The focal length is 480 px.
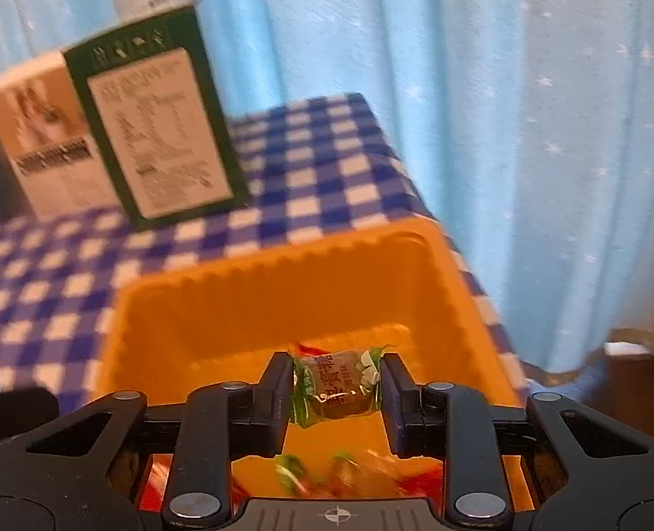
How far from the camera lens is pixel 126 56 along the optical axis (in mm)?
362

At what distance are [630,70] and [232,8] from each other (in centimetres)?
60.1

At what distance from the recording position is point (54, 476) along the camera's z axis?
5.9 cm

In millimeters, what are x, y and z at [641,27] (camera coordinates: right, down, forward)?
(447, -336, 527)

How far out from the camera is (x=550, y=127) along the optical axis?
667 millimetres

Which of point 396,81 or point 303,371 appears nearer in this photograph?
point 303,371

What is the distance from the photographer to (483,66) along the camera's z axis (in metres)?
0.640

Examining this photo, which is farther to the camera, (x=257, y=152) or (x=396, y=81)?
(x=396, y=81)

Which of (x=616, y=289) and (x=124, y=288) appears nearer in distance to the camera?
(x=124, y=288)

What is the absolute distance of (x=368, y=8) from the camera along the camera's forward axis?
1.963 feet

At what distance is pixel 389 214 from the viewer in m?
0.419

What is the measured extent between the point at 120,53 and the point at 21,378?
0.938 feet

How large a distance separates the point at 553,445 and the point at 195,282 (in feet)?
0.876

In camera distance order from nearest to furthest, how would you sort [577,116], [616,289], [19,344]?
1. [19,344]
2. [577,116]
3. [616,289]

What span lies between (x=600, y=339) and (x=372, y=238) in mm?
931

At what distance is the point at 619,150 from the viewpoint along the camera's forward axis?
0.648 m

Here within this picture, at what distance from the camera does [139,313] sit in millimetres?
303

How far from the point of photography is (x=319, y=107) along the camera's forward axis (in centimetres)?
64.3

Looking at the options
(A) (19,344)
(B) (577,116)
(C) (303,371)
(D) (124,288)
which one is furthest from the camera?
(B) (577,116)

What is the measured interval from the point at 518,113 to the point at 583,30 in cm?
16.9

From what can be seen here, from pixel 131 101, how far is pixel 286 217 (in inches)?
6.97

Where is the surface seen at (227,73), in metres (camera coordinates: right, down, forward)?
(-0.152, -0.287, 0.687)

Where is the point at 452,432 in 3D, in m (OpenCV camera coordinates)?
(0.021, 0.029, 0.079)
